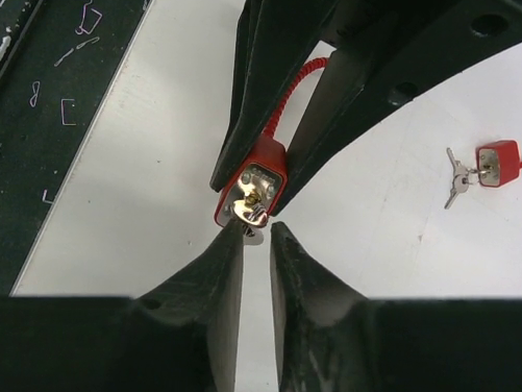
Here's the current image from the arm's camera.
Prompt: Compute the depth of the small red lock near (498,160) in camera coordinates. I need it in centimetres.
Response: About 32.1 centimetres.

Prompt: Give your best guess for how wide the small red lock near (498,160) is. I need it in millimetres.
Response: About 35 millimetres.

